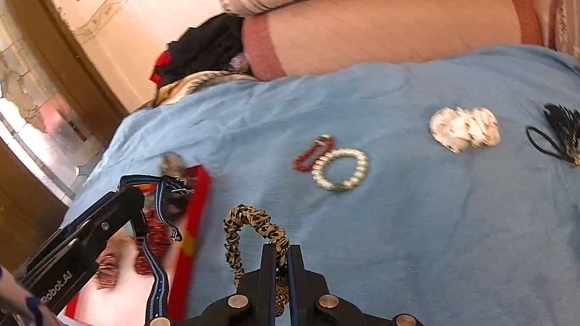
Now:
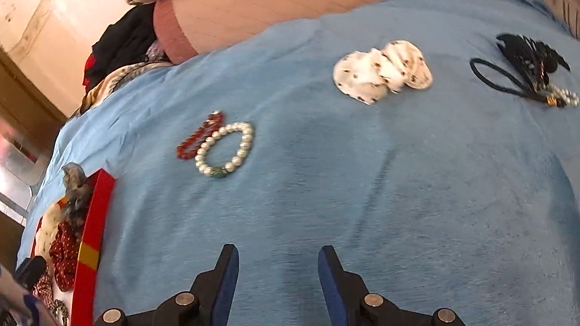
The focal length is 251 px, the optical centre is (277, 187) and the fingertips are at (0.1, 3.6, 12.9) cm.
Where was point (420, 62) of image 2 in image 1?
[494, 126]
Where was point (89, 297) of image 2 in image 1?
[184, 282]
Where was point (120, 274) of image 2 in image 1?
[224, 265]
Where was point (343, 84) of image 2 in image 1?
[438, 134]
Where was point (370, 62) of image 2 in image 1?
[463, 121]
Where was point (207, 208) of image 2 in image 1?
[327, 216]
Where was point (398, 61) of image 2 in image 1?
[481, 124]
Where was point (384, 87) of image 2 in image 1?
[468, 141]
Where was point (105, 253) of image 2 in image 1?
[205, 243]
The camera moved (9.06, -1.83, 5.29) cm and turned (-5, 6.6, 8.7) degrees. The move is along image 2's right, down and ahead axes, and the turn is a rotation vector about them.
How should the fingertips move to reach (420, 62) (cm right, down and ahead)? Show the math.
In image 1: (494, 126)
Lens distortion: too large to triangulate
Depth by eye ~ 17.1 cm
Right of the camera ~ 12.4 cm
Down from the camera ~ -10.8 cm
From the fingertips = (right, down, depth) - fingertips = (12.4, -10.8, 17.1) - (0.1, 3.6, 12.9) = (12.3, -14.4, 4.2) cm
Between the fingers? no
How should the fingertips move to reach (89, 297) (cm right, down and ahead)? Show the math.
In image 1: (184, 282)
Lens distortion: too large to triangulate
Depth by eye ~ 20.4 cm
Right of the camera ~ -21.3 cm
Down from the camera ~ 12.4 cm
From the fingertips = (right, down, depth) - fingertips = (-21.3, 12.4, 20.4) - (0.1, 3.6, 12.9) = (-21.4, 8.8, 7.5) cm
Between the fingers? no
